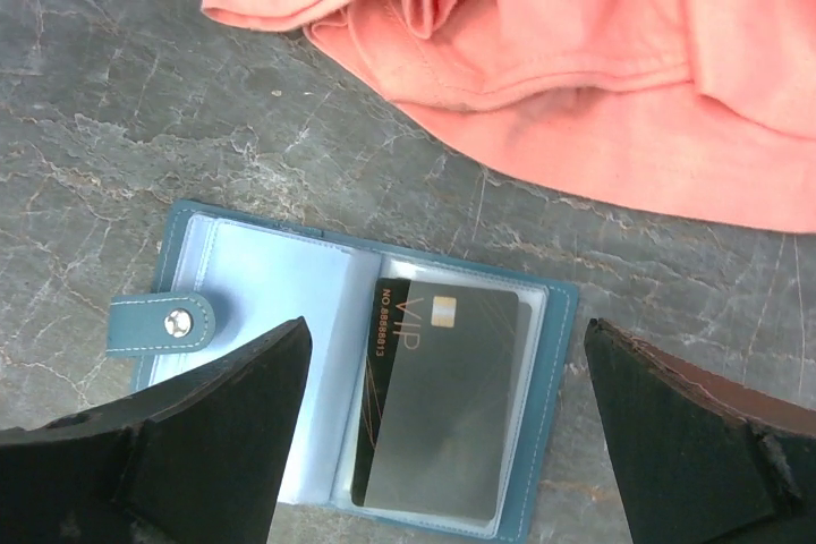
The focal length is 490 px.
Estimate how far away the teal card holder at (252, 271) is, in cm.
17.9
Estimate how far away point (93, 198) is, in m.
0.19
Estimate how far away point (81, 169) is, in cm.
18.7
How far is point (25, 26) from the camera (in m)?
0.19
